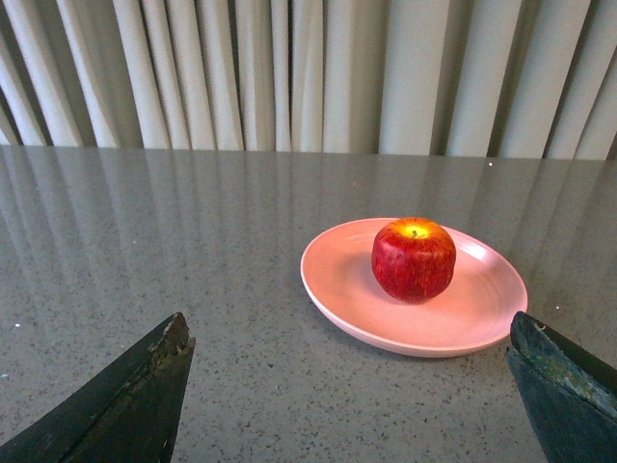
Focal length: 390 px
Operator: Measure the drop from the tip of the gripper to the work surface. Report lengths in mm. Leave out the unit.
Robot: 150
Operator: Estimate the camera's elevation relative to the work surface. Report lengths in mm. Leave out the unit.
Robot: 218
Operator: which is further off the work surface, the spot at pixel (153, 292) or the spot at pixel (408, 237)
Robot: spot at pixel (408, 237)
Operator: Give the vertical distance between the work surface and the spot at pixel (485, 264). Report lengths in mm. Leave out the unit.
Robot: 17
